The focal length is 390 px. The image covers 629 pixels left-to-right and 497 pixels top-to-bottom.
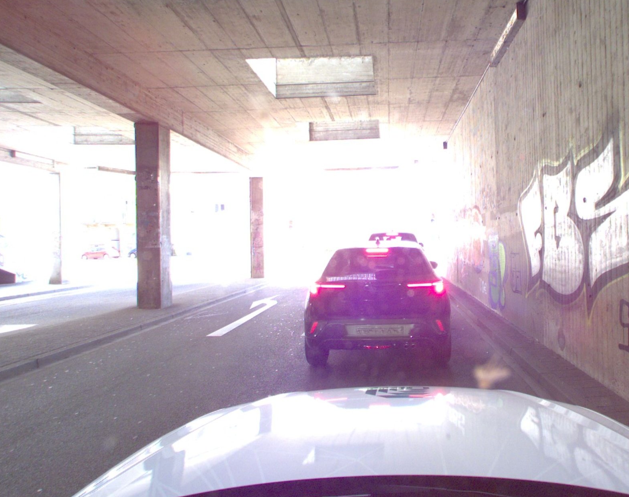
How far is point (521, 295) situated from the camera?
5.59 m

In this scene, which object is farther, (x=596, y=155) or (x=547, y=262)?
(x=547, y=262)

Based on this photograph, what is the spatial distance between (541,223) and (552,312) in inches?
46.0

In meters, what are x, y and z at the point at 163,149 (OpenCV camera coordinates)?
(-3.23, -2.21, 9.58)

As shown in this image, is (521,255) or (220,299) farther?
(220,299)

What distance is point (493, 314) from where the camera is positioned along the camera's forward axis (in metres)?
6.88

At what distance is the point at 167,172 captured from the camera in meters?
9.62

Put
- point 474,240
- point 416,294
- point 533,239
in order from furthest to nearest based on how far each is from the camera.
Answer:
point 474,240
point 533,239
point 416,294

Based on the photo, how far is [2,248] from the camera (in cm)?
1783

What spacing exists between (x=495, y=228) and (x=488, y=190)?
871 millimetres

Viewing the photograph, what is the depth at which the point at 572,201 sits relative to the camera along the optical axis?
386 centimetres

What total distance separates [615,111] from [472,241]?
21.2 ft

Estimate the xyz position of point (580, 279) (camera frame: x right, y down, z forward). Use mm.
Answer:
(2847, 331, 3704)

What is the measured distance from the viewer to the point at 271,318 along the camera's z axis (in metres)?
8.15

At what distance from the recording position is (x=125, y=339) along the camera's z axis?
697 centimetres

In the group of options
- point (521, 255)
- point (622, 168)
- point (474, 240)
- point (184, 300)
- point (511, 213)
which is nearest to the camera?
point (622, 168)

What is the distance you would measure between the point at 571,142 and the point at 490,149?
11.4ft

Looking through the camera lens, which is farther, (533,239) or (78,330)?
(78,330)

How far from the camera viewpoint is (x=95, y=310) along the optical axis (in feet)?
33.4

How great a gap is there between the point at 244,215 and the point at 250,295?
130 ft

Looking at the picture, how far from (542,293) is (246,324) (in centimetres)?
520

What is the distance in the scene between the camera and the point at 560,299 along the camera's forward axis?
4.23m

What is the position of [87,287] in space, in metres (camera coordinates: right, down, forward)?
(-8.75, 1.50, 17.88)
